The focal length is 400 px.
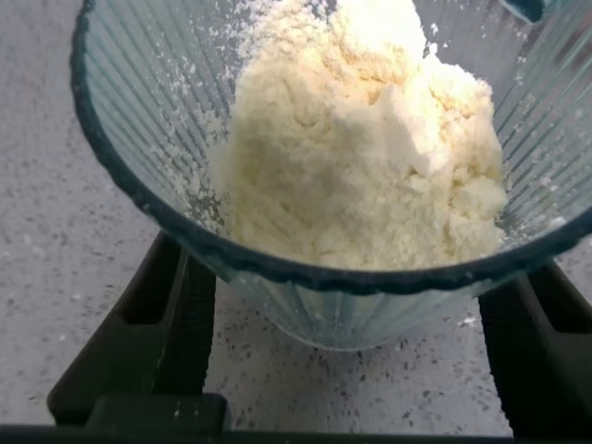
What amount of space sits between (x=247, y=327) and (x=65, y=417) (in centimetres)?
13.9

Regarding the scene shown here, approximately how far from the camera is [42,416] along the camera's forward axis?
202mm

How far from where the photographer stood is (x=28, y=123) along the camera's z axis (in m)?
0.263

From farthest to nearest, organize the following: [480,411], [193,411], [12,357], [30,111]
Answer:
1. [30,111]
2. [12,357]
3. [480,411]
4. [193,411]

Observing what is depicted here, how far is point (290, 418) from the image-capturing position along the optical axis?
0.188 m

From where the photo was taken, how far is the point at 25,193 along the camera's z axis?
0.246 meters

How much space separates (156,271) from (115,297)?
143 mm

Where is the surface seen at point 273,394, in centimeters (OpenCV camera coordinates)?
(-1.1, 8.3, 19.2)

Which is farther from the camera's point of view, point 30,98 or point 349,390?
point 30,98

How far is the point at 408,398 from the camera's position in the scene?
184 millimetres

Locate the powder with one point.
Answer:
[370,147]

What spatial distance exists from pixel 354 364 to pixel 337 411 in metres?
0.023

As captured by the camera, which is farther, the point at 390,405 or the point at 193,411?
the point at 390,405

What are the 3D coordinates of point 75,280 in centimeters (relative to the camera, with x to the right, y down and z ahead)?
(-12.2, 3.3, 22.3)

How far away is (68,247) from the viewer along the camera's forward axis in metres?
0.230

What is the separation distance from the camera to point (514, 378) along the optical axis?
91mm

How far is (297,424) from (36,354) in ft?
0.467

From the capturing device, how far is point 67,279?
8.82 inches
